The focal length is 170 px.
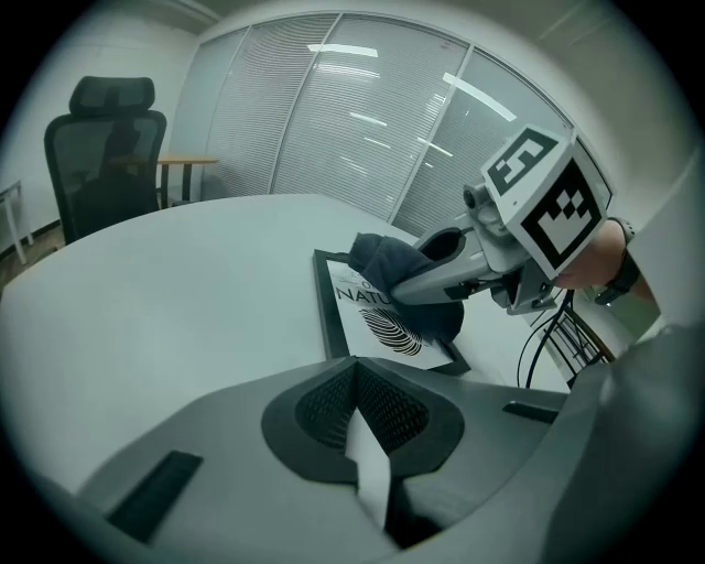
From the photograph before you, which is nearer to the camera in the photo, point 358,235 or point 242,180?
point 358,235

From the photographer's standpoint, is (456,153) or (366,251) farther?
(456,153)

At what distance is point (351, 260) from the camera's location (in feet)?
0.53

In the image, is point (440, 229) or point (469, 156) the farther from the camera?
point (469, 156)

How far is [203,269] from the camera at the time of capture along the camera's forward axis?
136mm

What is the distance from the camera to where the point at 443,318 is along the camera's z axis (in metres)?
0.16

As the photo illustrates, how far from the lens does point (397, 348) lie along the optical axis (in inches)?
5.87

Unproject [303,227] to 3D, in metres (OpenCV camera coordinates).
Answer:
(-0.101, -0.101, 0.321)

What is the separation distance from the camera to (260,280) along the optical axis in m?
0.16

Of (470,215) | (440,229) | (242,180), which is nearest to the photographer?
(470,215)

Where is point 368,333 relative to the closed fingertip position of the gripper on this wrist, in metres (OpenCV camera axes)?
(0.006, -0.001, 0.042)

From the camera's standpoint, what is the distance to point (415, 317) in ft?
0.56

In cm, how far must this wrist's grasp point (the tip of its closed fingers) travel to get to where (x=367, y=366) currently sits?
1.6

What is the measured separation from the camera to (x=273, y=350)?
0.11 m

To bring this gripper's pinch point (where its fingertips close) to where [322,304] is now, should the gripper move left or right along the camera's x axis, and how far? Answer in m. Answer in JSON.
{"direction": "left", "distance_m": 0.038}

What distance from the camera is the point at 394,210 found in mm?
1228

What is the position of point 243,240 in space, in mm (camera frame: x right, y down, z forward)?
(-152, -51, 204)

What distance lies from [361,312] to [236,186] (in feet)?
6.26

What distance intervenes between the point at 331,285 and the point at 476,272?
140mm

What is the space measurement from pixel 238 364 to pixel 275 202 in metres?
0.43

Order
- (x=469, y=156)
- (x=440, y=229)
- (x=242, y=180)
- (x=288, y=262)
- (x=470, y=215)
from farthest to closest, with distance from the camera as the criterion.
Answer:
(x=242, y=180) → (x=469, y=156) → (x=288, y=262) → (x=440, y=229) → (x=470, y=215)

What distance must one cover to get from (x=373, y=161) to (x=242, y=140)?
4.132 ft

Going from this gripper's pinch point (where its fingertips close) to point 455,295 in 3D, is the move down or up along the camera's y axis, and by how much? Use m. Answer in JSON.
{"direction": "up", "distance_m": 0.038}

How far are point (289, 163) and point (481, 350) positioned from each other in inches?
63.92

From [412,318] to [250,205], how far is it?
0.39 m

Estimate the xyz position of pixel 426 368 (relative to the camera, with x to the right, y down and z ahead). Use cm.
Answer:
(6.9, 8.6, 13.9)

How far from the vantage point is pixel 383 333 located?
0.16 meters
